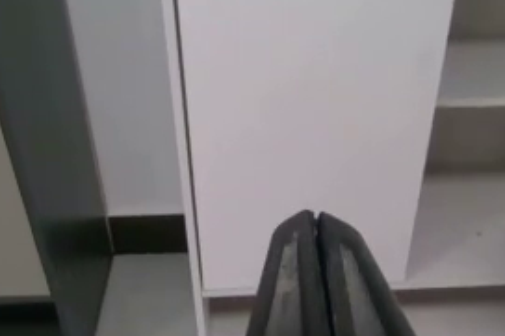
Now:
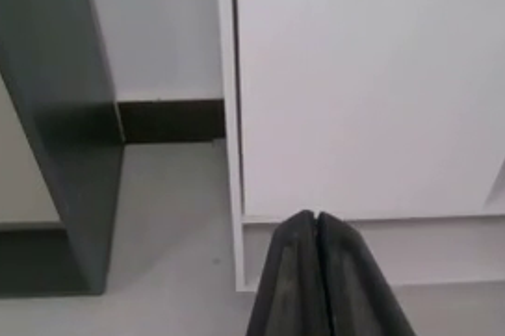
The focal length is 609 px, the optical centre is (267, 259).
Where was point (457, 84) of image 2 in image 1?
[361, 172]
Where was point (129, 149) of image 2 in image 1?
[116, 259]
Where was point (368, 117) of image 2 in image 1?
[296, 200]
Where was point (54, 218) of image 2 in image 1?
[45, 292]
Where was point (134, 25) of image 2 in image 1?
[124, 154]
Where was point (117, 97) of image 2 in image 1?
[108, 213]
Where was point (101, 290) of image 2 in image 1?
out of view
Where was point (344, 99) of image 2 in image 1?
[275, 185]
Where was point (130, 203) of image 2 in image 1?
[115, 300]
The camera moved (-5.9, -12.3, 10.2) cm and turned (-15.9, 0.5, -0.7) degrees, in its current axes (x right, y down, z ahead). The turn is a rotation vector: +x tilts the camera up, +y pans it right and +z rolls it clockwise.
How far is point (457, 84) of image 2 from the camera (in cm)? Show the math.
In image 1: (361, 172)
Lens distortion: small
With the camera's turn undone = (361, 172) rotated by (15.9, -0.5, 0.7) degrees = (365, -11)
Shift in y = -11 - 84 = -95 px
Pixels from centre = -11 - 259 = -270 px
Depth = (focal length * move down - pixels from centre * move ahead) / shift = (609 * (-12.3) - (-270) * 10.2) / (-95) = (-7490.7 - (-2754)) / (-95) = -4736.7 / (-95) = 49.9 cm
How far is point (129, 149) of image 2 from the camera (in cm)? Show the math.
In image 1: (116, 259)
Lens distortion: small
With the camera's turn undone = (116, 259) rotated by (15.9, -0.5, 0.7) degrees = (105, 83)
Shift in y = 83 - 149 = -66 px
Pixels from centre = 83 - 259 = -176 px
Depth = (focal length * move down - pixels from centre * move ahead) / shift = (609 * (-12.3) - (-176) * 10.2) / (-66) = (-7490.7 - (-1795.2)) / (-66) = -5695.5 / (-66) = 86.3 cm
